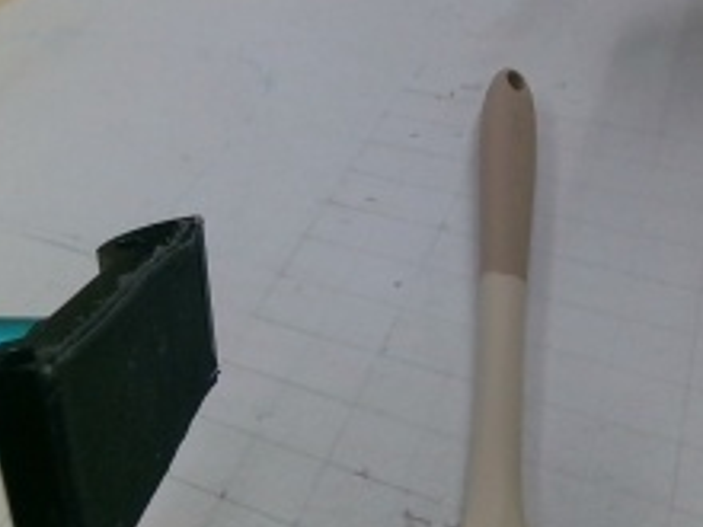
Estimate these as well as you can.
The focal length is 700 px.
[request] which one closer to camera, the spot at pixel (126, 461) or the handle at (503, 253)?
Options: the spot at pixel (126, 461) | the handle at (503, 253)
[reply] the spot at pixel (126, 461)
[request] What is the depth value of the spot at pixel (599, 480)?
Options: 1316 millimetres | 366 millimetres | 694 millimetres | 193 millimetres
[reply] 193 millimetres
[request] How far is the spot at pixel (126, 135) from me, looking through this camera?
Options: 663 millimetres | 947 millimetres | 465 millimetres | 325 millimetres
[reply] 325 millimetres
